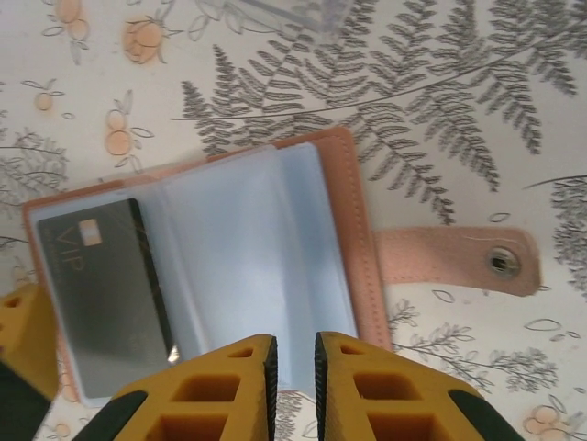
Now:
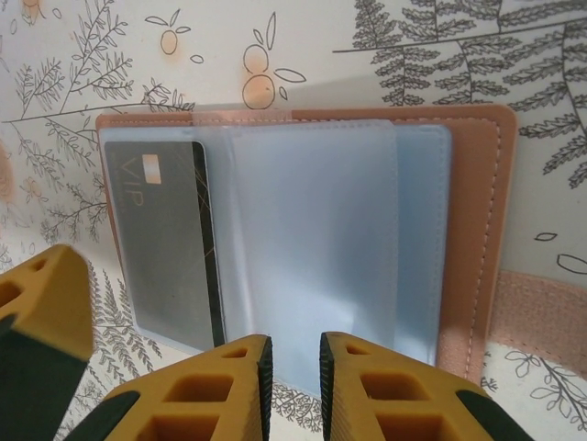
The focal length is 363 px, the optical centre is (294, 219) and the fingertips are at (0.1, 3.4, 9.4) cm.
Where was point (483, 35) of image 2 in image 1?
[256, 116]
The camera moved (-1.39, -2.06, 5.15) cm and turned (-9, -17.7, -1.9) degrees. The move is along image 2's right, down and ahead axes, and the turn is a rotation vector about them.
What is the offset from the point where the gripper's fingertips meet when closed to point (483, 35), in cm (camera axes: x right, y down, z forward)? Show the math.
In image 1: (256, 116)
Lens distortion: small
Without the rotation = (256, 116) rotated by (9, 17.7, 1.9) degrees = (375, 49)
Disparity in x = 375 - 483 = -108 px
Pixels from centre = 375 - 294 = 81 px
Depth = (focal length * move right - pixels from centre * move ahead) / disparity = (363 * (-1.39) - 81 * 5.15) / (-108) = (-504.57 - 417.15) / (-108) = -921.72 / (-108) = 8.5 cm
Right of the camera = (x - centre x) * depth / focal length = (483 - 294) * 8.5 / 363 = 4.4 cm
Down from the camera = (y - centre y) * depth / focal length = (35 - 219) * 8.5 / 363 = -4.3 cm
From the fingertips = (right, down, depth) - fingertips = (4.4, -4.3, 8.5) - (0.1, 3.4, 9.4) = (4.3, -7.7, -0.9) cm
Is that point where the fingertips would close? no
